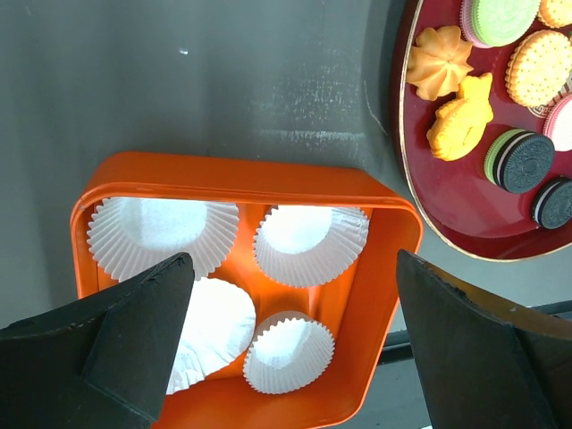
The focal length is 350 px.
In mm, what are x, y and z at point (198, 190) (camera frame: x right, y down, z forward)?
(-42, -11, 161)

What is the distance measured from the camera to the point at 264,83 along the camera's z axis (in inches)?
7.86

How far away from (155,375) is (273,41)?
17.1 cm

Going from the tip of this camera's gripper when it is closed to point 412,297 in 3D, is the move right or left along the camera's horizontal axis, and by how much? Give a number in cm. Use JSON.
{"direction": "right", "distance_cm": 4.4}

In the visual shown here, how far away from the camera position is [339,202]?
7.12 inches

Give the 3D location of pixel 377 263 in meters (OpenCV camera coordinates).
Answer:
(0.062, 0.034, 0.249)

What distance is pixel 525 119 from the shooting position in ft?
0.856

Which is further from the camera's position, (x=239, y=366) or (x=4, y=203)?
(x=239, y=366)

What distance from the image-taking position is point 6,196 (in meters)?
0.184

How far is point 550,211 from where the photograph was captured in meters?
0.297

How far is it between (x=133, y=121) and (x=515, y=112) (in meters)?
0.261

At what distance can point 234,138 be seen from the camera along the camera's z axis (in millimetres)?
208

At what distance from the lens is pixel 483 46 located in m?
0.216

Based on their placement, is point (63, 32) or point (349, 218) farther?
point (349, 218)

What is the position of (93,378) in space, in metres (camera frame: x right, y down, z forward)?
(-0.044, 0.037, 0.077)

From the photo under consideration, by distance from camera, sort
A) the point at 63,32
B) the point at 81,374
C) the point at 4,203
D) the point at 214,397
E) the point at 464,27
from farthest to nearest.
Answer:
the point at 214,397 > the point at 464,27 > the point at 4,203 > the point at 63,32 > the point at 81,374

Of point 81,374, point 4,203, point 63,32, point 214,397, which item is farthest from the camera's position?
point 214,397

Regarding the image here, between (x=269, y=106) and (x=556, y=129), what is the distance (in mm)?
226

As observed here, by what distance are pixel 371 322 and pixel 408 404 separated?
0.194 m

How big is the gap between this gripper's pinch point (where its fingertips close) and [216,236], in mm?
79

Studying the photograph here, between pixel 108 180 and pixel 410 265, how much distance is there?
132 mm

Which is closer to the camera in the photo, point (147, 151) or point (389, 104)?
point (147, 151)

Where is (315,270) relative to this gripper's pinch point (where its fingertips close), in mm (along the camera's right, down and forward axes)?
(16, 19, 91)

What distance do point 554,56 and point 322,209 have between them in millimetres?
186

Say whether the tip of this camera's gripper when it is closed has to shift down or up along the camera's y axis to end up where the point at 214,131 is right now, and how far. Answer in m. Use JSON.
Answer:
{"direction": "up", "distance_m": 0.067}

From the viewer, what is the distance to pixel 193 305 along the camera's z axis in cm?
23.3

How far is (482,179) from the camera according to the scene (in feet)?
0.900
